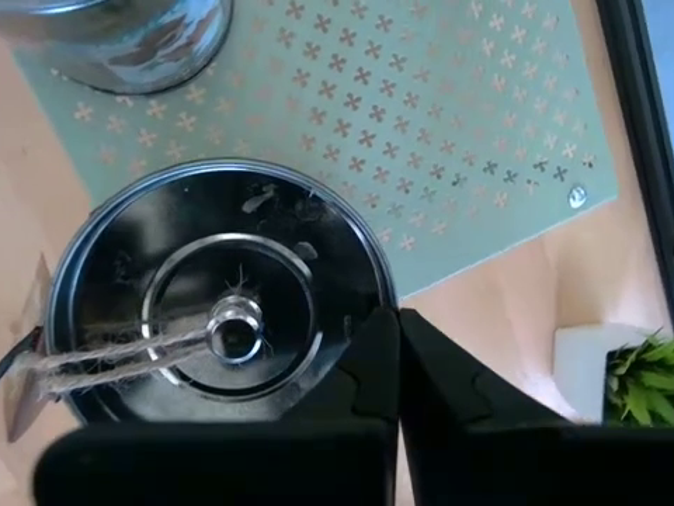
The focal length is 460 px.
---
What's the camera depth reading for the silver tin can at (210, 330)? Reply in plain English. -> 12.5 centimetres.
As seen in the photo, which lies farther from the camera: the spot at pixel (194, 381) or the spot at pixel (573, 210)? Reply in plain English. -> The farther one is the spot at pixel (573, 210).
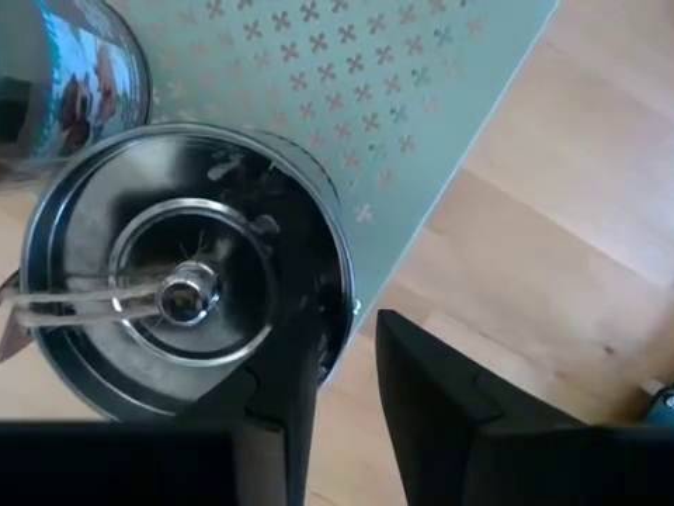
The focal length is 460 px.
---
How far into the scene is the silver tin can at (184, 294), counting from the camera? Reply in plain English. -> It's roughly 10.3 centimetres from the lens.
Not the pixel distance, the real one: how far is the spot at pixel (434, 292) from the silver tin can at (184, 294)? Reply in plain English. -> Best guess: 26.4 centimetres.
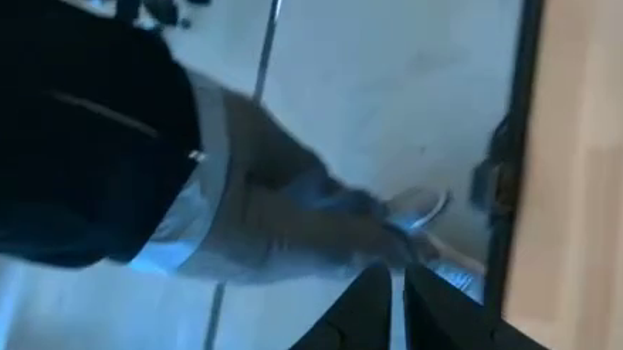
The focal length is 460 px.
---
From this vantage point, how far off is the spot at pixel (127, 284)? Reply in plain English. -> Somewhere near 267.5 centimetres.
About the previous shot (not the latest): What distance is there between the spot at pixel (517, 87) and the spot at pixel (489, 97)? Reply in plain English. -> Best guess: 15.3 centimetres.
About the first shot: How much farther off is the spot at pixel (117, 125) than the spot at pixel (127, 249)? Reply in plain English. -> The spot at pixel (117, 125) sits 5.1 centimetres further back.
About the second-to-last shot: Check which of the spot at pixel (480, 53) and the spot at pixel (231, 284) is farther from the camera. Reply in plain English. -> My answer is the spot at pixel (480, 53).
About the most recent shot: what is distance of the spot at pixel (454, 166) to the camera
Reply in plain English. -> 155.3 centimetres from the camera.
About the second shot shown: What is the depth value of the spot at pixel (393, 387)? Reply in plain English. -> Close to 9.2 centimetres.
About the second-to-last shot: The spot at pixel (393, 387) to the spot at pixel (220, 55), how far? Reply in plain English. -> Roughly 14.8 centimetres.
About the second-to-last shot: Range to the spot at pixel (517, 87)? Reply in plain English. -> I'd say 31.0 centimetres.
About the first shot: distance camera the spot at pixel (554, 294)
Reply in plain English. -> The camera is 37.8 centimetres from the spot at pixel (554, 294).
